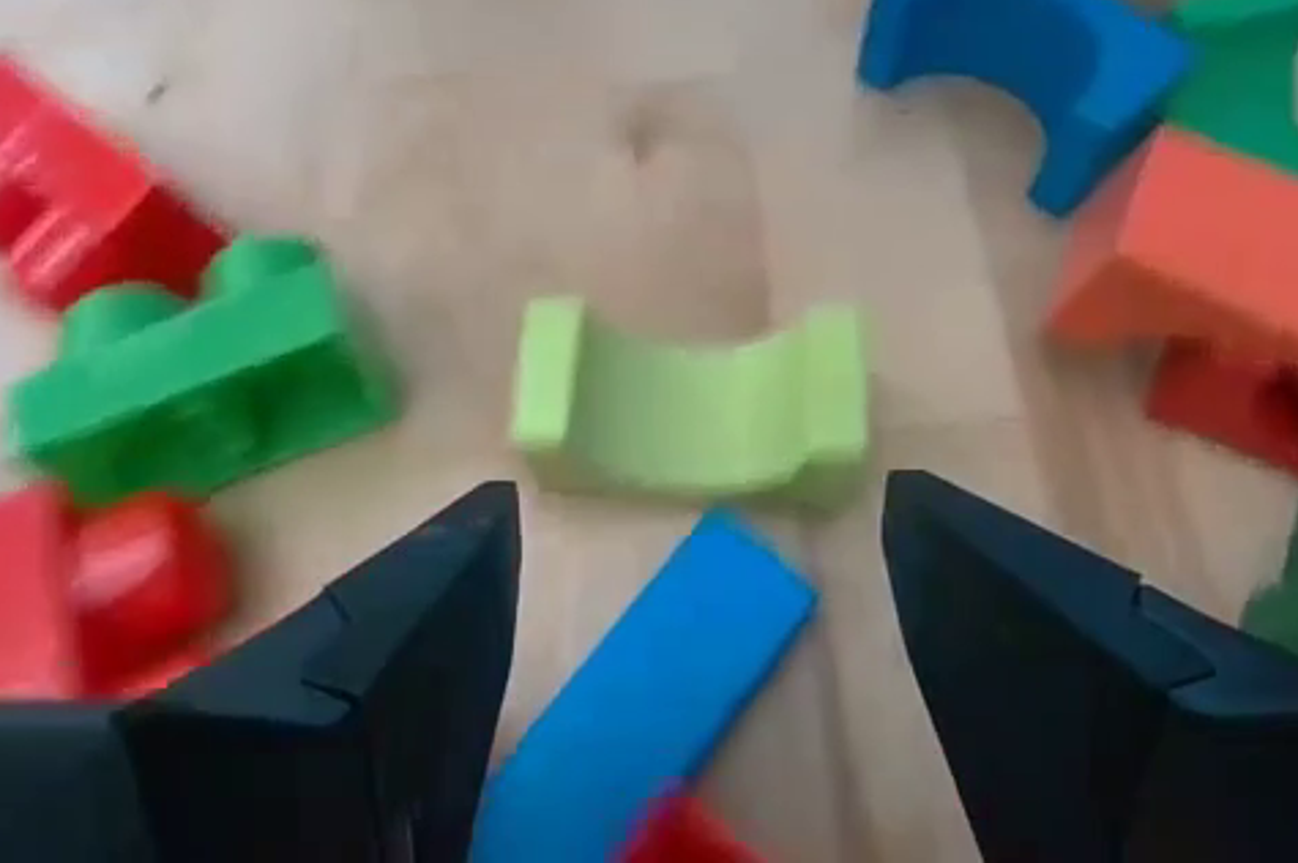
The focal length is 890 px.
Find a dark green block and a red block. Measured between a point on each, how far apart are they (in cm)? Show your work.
Dark green block: pixel (200, 389), depth ≈ 16.0 cm
Red block: pixel (47, 192), depth ≈ 18.5 cm
Difference across the image ≈ 6.1 cm
Depth difference = 18.5 - 16.0 = 2.5 cm
Distance = √(difference across the image² + depth difference²) = √(6.1² + 2.5²) = 6.6 cm
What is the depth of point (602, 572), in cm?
16.8
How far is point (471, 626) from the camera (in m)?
0.083
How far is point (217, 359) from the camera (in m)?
0.161
